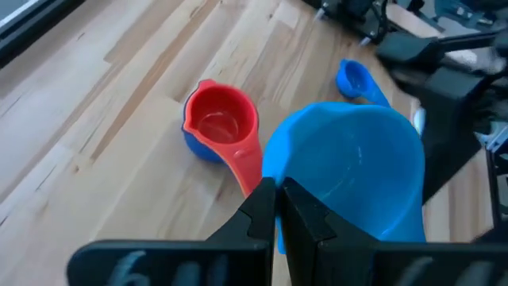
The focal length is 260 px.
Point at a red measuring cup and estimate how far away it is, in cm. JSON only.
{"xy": [221, 120], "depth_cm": 32.7}
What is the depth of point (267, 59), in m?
0.419
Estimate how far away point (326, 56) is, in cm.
46.8
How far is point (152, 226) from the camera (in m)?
0.272
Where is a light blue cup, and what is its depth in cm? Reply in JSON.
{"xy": [344, 146], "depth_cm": 13.1}
